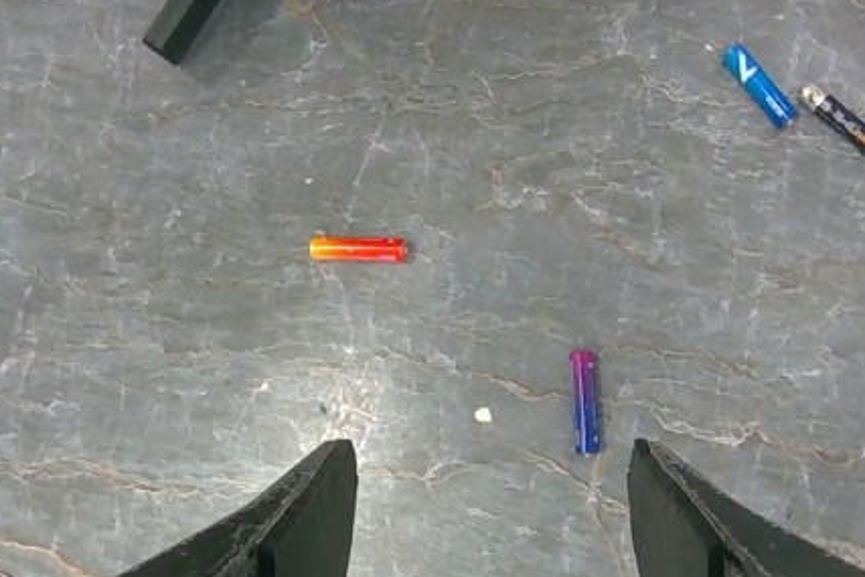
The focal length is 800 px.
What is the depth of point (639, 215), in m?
0.34
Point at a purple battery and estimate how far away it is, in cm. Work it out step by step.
Position in the image: (582, 361)
Endpoints: (582, 348), (588, 454)
Apparent size = sqrt((588 - 582)^2 + (454 - 348)^2) = 106 px
True size: about 4.3 cm
Depth = focal length * true size / apparent size = 800 * 4.3 / 106 = 32.5 cm
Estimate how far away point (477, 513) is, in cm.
33.1
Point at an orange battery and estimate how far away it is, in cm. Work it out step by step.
Position in the image: (327, 250)
Endpoints: (310, 250), (406, 250)
Apparent size = 406 - 310 = 96 px
True size: about 4.3 cm
Depth = focal length * true size / apparent size = 800 * 4.3 / 96 = 35.8 cm
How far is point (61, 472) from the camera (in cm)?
35.4
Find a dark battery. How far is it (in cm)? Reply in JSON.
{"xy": [825, 108], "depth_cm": 33.6}
